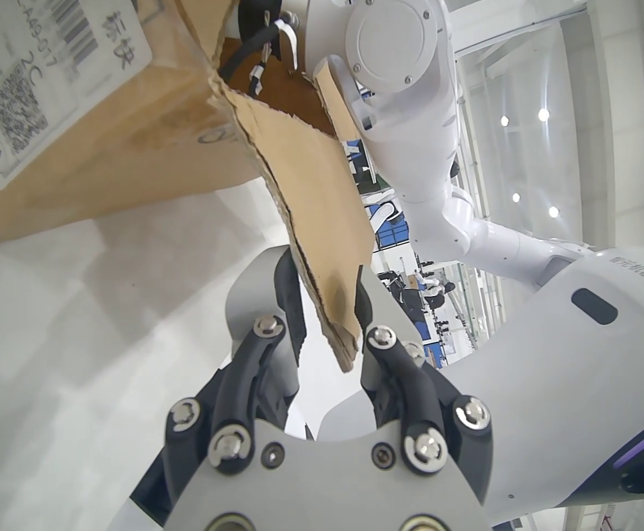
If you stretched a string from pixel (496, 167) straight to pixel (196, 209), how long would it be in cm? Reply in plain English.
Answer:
Approximately 682.2cm.
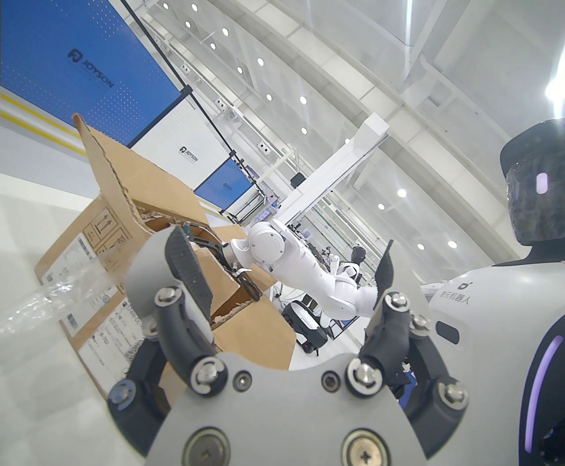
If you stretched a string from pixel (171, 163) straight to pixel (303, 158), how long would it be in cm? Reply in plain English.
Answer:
Approximately 514.8cm.
